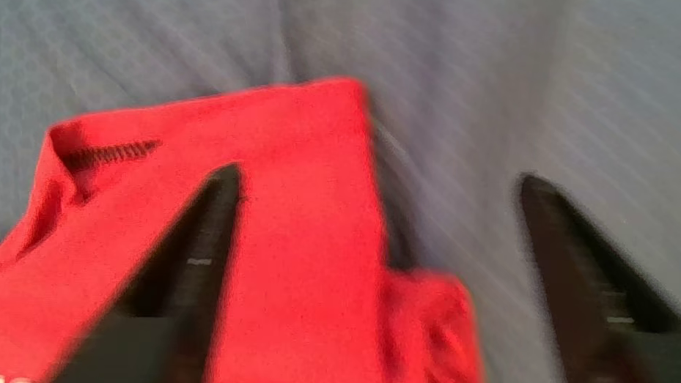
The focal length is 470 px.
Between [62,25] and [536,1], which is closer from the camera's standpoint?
[536,1]

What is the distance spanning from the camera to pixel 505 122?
0.172 m

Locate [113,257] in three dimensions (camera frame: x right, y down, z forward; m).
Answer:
(-0.094, 0.027, 0.195)

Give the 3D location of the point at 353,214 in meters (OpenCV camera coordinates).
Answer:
(0.005, 0.009, 0.178)

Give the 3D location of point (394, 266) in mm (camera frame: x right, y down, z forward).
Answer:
(20, 28, 178)

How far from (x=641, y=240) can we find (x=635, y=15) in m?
0.080

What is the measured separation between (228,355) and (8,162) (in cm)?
13.9

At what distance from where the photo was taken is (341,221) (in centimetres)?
17.9

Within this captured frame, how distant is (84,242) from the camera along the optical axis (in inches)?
7.65

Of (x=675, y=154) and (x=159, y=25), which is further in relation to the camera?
(x=159, y=25)

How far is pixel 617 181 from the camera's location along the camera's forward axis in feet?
0.550

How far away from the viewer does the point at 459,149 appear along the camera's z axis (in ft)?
0.565

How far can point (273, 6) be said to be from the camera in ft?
0.616

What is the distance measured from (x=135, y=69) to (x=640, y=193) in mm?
203

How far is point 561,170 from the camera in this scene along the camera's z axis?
0.173 meters

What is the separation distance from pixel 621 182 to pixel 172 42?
7.20 inches

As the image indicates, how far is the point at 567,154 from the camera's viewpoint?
17.2cm

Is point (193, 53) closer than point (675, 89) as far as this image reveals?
No

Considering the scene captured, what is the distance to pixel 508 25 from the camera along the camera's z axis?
170 millimetres

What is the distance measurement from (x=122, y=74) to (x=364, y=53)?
4.12 inches
